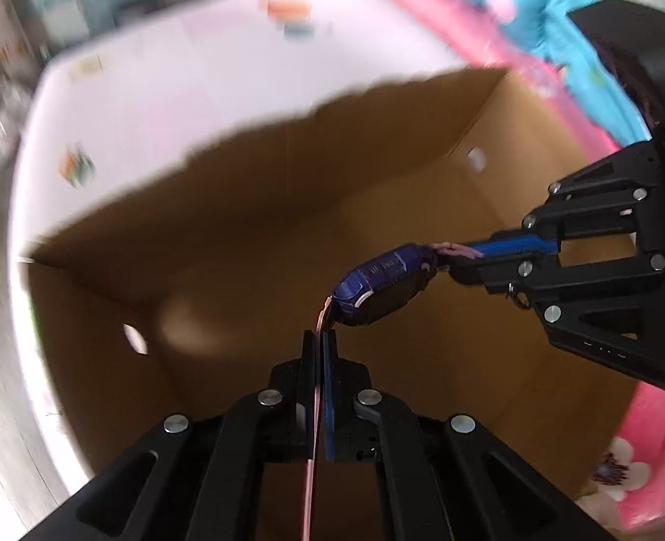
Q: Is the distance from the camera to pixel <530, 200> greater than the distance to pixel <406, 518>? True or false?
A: True.
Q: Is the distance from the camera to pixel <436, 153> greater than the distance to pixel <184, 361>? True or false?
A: True.
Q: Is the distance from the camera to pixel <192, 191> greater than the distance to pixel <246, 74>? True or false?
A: False.
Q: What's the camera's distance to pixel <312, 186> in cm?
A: Around 17.8cm.
